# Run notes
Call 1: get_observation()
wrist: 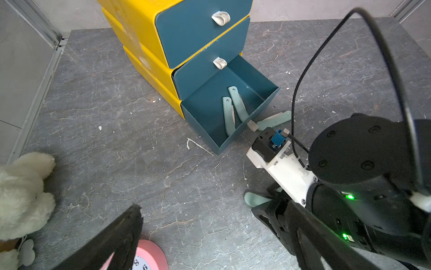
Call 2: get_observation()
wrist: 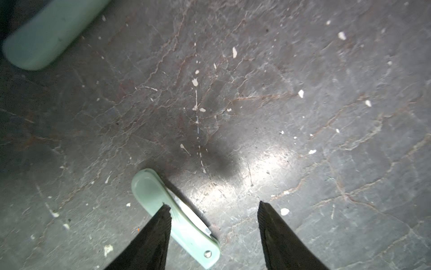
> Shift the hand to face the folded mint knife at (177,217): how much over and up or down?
left: 3 centimetres, down: 3 centimetres
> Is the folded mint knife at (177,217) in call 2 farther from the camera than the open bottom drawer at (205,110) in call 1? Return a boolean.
false
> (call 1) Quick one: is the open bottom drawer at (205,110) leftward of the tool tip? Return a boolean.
true
